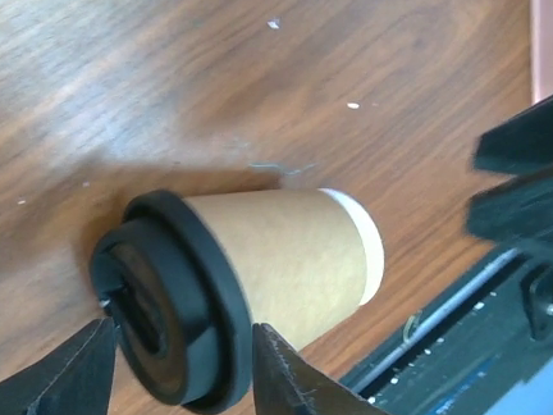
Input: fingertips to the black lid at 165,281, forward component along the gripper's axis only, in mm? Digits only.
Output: 20
